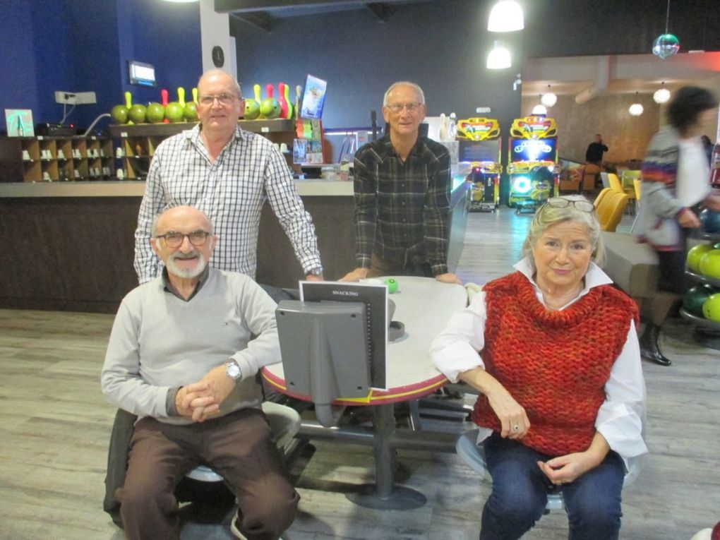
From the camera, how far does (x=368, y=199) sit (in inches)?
121

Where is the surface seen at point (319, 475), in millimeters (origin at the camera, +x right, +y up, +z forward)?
(-179, -905, 2701)

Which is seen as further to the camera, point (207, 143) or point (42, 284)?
point (42, 284)

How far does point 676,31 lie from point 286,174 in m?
11.2

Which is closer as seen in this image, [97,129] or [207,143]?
[207,143]

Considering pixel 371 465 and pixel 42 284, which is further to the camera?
pixel 42 284

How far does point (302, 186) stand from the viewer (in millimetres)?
4551

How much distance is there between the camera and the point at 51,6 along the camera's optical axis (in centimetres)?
836

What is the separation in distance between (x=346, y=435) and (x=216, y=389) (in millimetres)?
751

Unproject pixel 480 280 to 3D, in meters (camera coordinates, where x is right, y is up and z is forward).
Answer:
(1.18, -0.10, 5.99)

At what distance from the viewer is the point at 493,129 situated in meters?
12.2

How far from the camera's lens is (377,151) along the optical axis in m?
3.02

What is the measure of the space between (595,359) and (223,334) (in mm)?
1144

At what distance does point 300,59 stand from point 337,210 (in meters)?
9.28

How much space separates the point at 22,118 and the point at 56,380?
14.8 feet

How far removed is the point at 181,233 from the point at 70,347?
296cm

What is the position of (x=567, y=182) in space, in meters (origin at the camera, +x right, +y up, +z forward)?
(5.60, 2.37, 16.58)

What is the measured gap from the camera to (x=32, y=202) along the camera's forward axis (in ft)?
17.1

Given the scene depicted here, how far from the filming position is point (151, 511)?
1789 mm

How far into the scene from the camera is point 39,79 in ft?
26.9

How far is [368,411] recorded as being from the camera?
321cm

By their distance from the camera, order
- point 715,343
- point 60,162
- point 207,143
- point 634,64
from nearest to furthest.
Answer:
point 207,143 < point 715,343 < point 60,162 < point 634,64

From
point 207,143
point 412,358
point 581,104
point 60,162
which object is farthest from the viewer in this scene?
point 581,104
